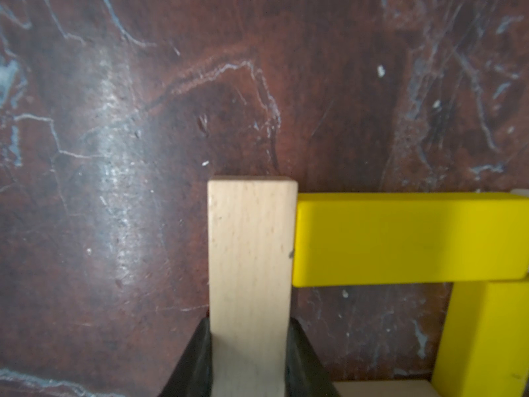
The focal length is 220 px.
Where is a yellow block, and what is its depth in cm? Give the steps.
Pixel: (367, 237)
Edges: (418, 193), (418, 282)
Size in pixels = 282 - 193 = 89 px
Actual size ≈ 3.1 cm
Distance from the camera = focal length × actual size / size in pixels = 220 × 3.1 / 89 = 7.7 cm
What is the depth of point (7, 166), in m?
0.079
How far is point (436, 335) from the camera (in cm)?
10.7
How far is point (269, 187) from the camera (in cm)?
7.1
